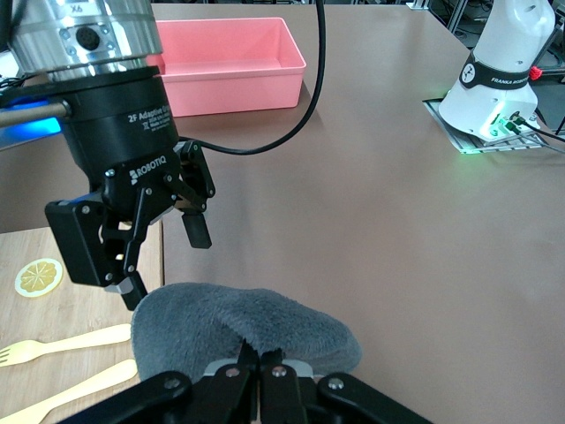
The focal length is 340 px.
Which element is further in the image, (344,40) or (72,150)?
(344,40)

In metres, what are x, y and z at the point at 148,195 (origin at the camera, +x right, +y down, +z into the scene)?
(-0.113, -0.017, 0.282)

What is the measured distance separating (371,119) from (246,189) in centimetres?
37.0

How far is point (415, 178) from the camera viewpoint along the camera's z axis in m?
0.697

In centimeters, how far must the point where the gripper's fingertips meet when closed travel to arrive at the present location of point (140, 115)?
20.0

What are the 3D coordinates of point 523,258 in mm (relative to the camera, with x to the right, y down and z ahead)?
(412, 74, 587)

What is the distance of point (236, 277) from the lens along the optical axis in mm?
530

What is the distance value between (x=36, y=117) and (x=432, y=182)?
658 millimetres

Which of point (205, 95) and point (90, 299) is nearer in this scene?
point (90, 299)

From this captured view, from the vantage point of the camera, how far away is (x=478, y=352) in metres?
0.479

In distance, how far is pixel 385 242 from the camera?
590mm

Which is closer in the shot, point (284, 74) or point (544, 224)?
point (544, 224)

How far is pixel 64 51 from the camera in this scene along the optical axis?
22.5 cm

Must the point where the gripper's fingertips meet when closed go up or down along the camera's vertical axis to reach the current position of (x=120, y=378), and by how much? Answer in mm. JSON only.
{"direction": "down", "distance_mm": 142}

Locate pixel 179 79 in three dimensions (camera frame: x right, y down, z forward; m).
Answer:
(-0.217, -0.279, 0.699)

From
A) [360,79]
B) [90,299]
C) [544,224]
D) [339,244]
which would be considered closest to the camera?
[90,299]

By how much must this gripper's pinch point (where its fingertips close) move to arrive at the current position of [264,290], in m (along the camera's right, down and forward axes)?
(0.000, -0.026, 0.003)

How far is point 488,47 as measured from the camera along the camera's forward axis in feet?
2.255

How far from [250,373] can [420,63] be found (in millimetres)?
1109

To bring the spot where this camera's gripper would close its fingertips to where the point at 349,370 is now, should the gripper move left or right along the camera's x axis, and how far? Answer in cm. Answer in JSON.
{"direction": "right", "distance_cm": 4.2}

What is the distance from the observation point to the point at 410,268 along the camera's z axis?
0.560 metres

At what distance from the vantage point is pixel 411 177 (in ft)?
2.284

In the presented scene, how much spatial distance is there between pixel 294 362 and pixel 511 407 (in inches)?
18.02

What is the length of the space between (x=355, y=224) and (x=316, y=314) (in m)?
0.465

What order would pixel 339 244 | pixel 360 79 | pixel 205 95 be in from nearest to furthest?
1. pixel 339 244
2. pixel 205 95
3. pixel 360 79

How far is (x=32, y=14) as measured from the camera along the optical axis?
0.215 m

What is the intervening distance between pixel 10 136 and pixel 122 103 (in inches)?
4.86
